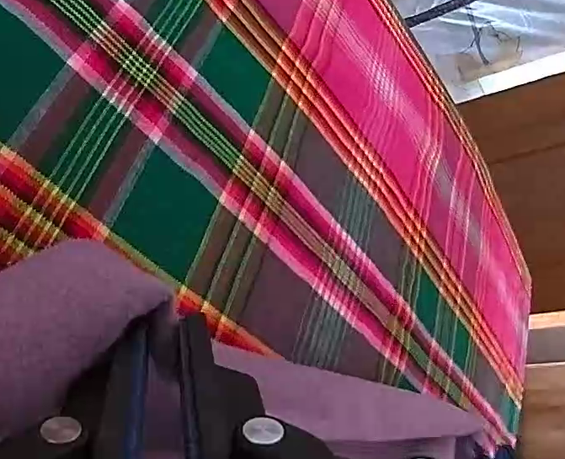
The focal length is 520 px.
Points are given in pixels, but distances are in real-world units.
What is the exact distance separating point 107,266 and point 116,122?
0.070 metres

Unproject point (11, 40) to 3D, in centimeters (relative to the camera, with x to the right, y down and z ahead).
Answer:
(-8.1, -5.8, 13.4)

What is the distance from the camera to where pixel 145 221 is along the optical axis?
168 millimetres

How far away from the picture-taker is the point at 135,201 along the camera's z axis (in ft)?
0.544

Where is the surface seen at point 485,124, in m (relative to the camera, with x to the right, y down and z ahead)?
(0.702, -0.336, 1.636)

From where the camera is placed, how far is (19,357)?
0.095m

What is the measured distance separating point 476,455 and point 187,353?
271 millimetres

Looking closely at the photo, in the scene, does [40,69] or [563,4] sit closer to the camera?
[40,69]

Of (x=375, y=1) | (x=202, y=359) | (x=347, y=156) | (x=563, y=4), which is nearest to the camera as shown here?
(x=202, y=359)

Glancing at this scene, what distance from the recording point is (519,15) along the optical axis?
4.747 feet

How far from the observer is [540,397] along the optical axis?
1.196 meters

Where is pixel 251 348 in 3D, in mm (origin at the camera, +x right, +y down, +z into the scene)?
(-11, 46, 199)

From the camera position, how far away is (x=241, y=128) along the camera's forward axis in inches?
8.37

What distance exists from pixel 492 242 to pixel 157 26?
1.335 ft

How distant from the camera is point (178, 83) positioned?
18.8 cm

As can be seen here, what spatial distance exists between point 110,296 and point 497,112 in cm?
177.6

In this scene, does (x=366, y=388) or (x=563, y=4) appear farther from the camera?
(x=563, y=4)

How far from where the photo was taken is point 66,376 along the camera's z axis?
0.098 meters

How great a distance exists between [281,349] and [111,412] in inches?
5.35

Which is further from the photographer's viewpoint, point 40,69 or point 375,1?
point 375,1

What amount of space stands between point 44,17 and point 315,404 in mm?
167

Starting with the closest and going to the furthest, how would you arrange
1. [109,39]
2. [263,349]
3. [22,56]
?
[22,56] < [109,39] < [263,349]

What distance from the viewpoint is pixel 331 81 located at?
278 mm
